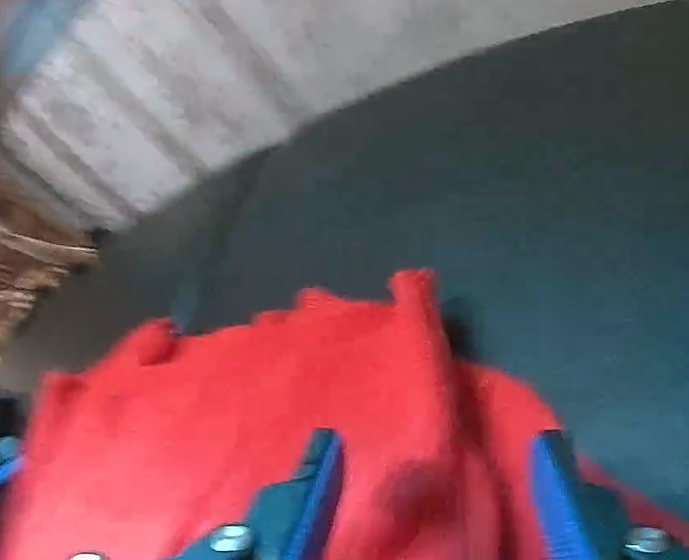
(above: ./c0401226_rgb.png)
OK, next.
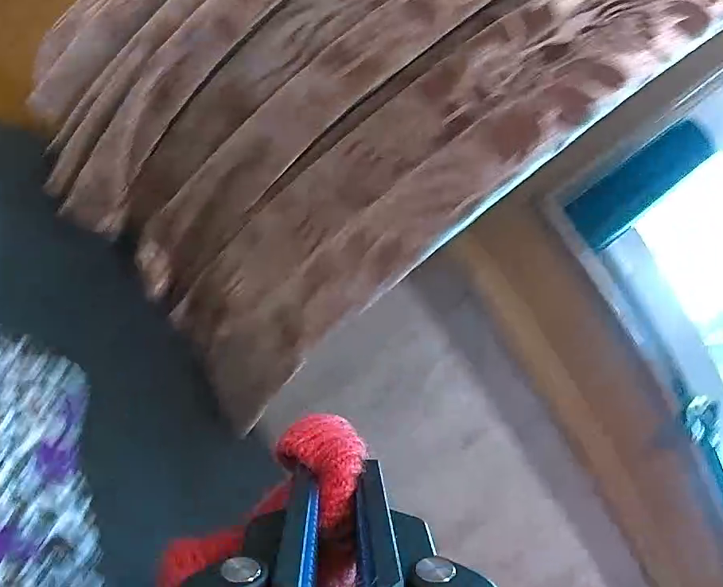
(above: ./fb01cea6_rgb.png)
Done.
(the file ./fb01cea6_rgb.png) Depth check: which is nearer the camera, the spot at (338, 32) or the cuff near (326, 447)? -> The cuff near (326, 447) is nearer the lens.
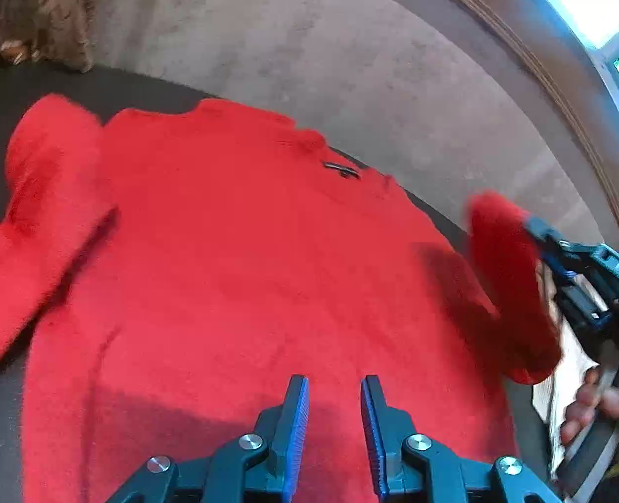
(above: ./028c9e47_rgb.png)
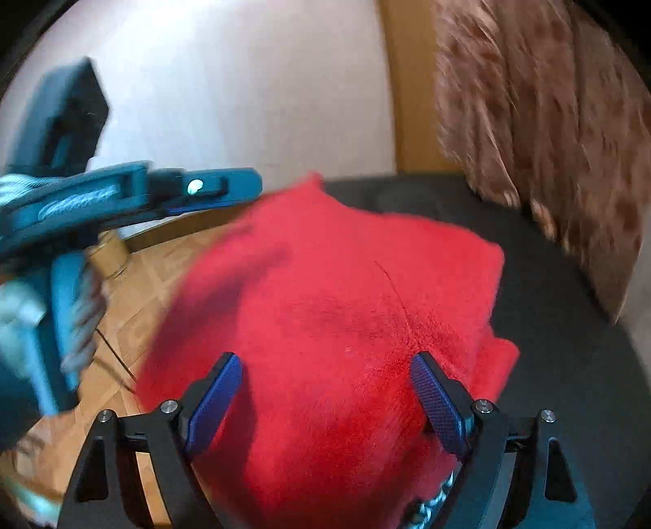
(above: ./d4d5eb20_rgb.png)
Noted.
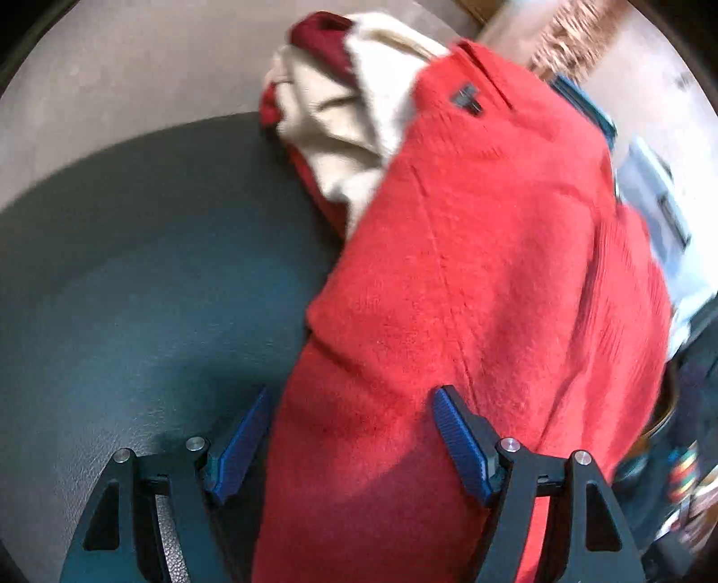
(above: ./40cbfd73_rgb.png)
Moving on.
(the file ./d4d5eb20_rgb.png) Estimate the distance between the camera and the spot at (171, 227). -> 1278 mm, roughly.
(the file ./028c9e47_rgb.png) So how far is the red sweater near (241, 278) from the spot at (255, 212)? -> About 67 mm apart.
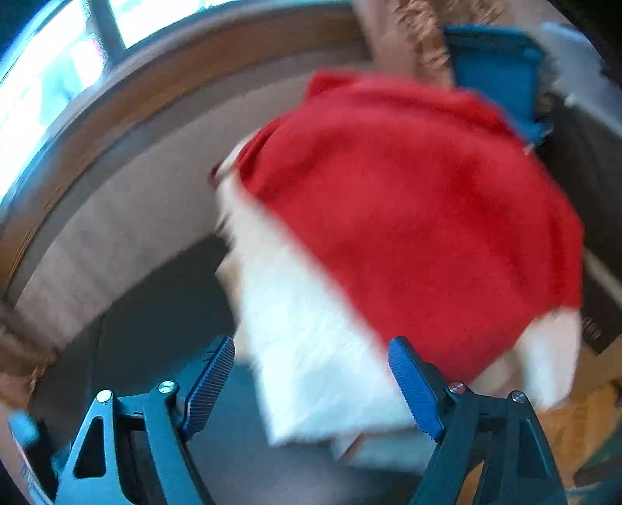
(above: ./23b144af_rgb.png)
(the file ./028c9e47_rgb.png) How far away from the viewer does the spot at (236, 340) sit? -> It's 163 mm away.
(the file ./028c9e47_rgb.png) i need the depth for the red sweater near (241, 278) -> Approximately 192 mm.
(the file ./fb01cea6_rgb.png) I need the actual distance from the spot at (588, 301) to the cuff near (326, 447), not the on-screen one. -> roughly 449 mm
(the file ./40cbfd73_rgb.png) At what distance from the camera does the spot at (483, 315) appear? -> Close to 123 mm.
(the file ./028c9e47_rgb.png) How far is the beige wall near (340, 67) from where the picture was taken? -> Looks like 389 mm.
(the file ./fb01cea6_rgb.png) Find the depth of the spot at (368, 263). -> The depth is 402 mm.
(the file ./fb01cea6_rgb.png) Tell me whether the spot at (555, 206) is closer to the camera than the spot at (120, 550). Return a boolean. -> False
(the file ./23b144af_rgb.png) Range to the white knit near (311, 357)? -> 209 mm.
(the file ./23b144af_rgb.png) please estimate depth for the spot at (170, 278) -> I'd say 443 mm.
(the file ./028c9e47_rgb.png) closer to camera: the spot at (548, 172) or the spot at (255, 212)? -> The spot at (255, 212), I think.
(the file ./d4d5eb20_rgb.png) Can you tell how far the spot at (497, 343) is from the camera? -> I'd estimate 130 mm.
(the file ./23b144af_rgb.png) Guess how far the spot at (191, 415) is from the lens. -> 59 mm or so.
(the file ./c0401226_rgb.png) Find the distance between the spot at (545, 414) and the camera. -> Close to 184 mm.
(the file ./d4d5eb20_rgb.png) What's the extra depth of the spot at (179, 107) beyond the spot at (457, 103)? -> Roughly 467 mm farther from the camera.
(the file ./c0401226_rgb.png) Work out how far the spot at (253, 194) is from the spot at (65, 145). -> About 356 mm, straight-line.
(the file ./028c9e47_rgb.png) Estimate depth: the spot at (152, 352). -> Approximately 134 mm.
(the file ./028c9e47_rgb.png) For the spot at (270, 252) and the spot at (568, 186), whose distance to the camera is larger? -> the spot at (568, 186)
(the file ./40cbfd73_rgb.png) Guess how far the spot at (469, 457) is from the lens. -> The spot at (469, 457) sits about 79 mm away.
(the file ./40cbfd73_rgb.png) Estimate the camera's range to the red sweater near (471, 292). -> I'd estimate 125 mm.
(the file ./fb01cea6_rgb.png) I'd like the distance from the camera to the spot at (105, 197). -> Roughly 455 mm from the viewpoint.
